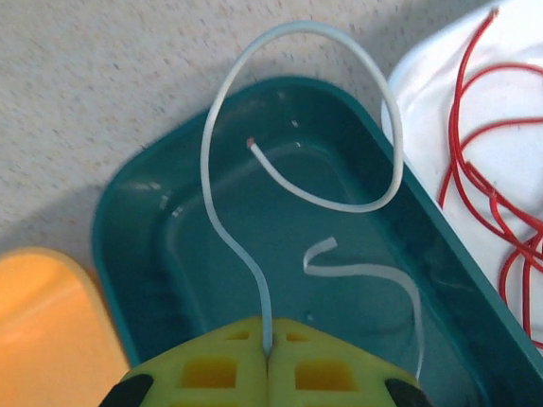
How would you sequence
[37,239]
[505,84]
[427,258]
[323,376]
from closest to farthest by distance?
[323,376], [427,258], [505,84], [37,239]

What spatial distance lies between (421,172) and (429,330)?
0.096 m

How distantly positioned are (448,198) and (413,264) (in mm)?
50

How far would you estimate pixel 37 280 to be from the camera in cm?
23.3

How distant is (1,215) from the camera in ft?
0.938

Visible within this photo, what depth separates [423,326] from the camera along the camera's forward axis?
0.706 ft

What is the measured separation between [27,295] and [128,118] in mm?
146

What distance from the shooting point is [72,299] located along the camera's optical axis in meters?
0.255

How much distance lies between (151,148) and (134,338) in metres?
0.101

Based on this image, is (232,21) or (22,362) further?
(232,21)

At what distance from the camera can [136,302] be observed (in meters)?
0.203

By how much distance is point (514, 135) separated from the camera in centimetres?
23.6

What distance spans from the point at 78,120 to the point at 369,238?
0.802ft

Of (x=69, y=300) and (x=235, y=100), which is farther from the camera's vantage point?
(x=69, y=300)

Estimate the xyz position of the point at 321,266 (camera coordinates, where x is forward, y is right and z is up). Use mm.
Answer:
(233, 31, -40)

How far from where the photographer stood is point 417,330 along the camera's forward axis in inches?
8.48

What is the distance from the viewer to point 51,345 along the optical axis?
0.250 m

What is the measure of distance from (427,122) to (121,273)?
8.29 inches

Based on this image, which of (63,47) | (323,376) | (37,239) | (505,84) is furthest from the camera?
(63,47)

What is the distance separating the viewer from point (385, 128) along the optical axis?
0.188m

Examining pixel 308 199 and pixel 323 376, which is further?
pixel 308 199

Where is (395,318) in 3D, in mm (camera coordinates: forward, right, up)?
(219, 74, -68)

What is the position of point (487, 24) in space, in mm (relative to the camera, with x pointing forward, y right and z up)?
(195, 114, 95)
